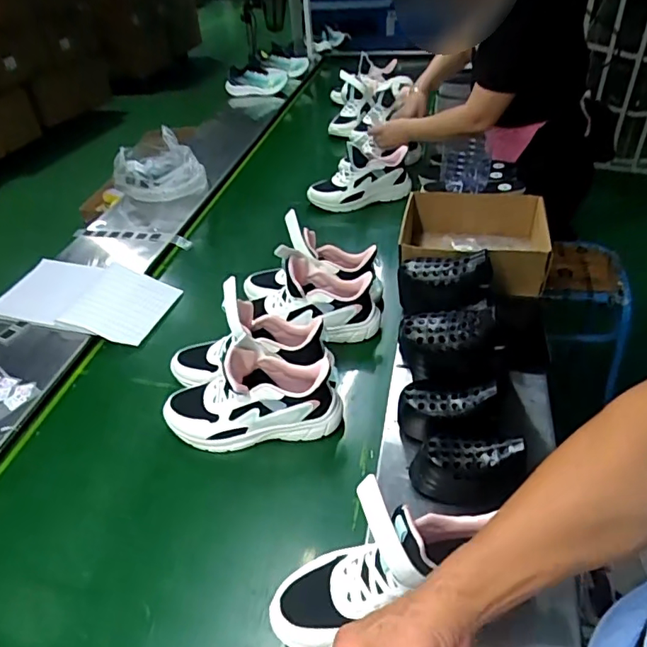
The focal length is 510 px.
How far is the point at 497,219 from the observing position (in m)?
1.06

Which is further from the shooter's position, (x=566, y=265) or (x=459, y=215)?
(x=566, y=265)

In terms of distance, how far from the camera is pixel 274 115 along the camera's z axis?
2.17 m

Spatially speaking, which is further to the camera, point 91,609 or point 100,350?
point 100,350

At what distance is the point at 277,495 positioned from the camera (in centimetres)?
71.3

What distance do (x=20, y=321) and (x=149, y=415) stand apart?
37.1 cm

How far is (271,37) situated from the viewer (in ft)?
7.73

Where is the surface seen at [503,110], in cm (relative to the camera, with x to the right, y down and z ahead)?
(40.4, -47.7, 113.5)

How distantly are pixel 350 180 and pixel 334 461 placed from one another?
30.56 inches

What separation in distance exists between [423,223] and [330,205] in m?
0.29

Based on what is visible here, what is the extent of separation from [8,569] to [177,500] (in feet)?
0.72

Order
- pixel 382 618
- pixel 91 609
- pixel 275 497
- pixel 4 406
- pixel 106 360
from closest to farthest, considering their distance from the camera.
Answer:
pixel 382 618
pixel 91 609
pixel 275 497
pixel 4 406
pixel 106 360

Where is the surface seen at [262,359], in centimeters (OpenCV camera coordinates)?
(-9.1, 5.4, 75.6)

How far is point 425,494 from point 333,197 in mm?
831

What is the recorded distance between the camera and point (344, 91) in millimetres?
1696

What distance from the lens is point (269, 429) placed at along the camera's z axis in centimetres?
75.1

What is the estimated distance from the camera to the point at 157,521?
694 mm

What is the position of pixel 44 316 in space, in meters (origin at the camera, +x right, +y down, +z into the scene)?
(-0.527, -0.013, 0.954)

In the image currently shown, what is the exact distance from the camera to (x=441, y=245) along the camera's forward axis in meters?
1.13

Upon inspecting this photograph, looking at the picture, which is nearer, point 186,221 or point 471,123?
point 471,123

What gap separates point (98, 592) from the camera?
2.056 feet

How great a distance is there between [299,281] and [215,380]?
0.743 ft

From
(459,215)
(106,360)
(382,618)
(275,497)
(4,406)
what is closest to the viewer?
(382,618)
